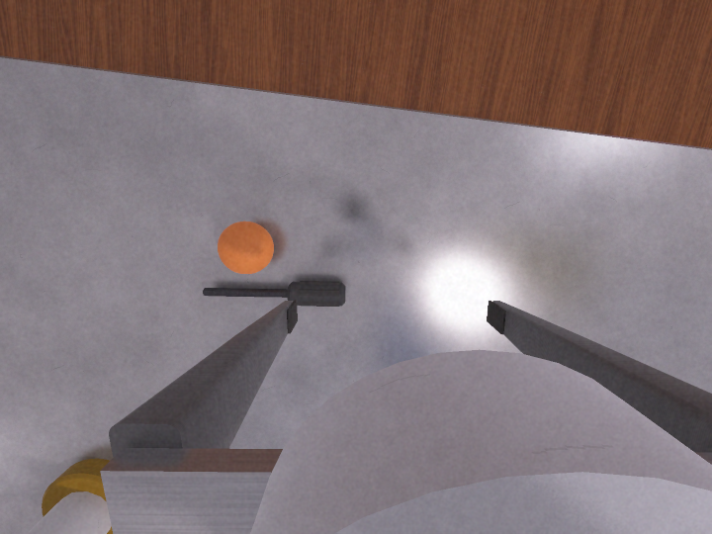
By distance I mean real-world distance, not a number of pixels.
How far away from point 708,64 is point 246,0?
1545mm

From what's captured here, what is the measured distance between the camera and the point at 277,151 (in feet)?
0.796

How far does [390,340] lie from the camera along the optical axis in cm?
27.5

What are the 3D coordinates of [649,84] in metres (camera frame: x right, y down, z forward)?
(0.995, -0.619, 0.988)

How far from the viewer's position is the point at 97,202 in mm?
249

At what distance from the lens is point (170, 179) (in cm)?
24.6

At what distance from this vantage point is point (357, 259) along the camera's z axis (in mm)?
260

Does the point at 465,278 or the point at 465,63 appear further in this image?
the point at 465,63

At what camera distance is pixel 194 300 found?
10.48 inches

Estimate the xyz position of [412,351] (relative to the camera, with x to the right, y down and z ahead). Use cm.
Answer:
(5.4, 8.1, 27.8)

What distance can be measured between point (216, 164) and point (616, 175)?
0.340m

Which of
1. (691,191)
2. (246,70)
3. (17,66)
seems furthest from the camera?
(246,70)

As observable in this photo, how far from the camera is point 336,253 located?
259 mm

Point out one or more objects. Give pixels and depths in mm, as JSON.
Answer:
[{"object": "ball", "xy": [245, 247], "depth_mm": 216}, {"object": "screwdriver", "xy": [295, 291], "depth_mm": 244}]

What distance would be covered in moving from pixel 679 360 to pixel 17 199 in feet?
2.038

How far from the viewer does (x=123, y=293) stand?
26.4cm

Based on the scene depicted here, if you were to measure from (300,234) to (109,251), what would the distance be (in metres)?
0.169

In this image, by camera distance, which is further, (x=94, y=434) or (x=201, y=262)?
(x=94, y=434)
